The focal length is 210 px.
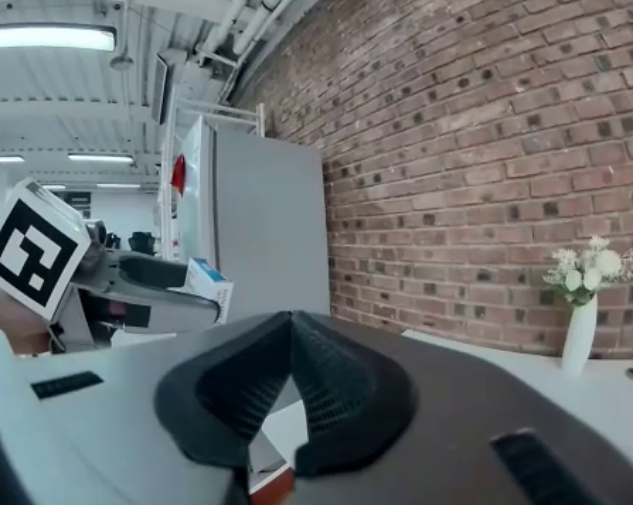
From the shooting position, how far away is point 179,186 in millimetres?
713

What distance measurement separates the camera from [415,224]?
28.44 inches

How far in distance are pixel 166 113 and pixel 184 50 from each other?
0.926 meters

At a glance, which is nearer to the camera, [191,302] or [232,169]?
[191,302]

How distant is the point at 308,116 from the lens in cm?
102.9

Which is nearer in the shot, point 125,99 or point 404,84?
point 404,84

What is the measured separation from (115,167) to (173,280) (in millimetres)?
5054

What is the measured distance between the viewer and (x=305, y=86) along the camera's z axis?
3.298 ft

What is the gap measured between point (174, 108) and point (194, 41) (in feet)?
4.034

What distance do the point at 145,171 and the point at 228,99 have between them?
3.309 metres

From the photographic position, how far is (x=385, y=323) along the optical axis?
0.870 metres

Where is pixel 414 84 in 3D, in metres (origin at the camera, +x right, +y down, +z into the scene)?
(0.372, -0.586, 0.596)

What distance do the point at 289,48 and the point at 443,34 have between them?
108.2 cm

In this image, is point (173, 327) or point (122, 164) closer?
point (173, 327)

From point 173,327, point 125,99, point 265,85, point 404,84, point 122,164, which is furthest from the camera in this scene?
point 122,164

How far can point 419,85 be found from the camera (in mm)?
585

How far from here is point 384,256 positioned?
836 mm

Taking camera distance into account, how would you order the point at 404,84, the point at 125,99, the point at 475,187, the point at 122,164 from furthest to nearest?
the point at 122,164 > the point at 125,99 > the point at 404,84 > the point at 475,187

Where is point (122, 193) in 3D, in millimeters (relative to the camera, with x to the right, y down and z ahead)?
(-4334, -1159, 3562)

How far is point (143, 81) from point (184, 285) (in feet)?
9.760

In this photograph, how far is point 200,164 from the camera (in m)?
0.557

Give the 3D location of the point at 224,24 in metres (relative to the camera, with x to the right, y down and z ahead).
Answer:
(-0.575, -1.455, 0.826)

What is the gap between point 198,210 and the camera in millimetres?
578
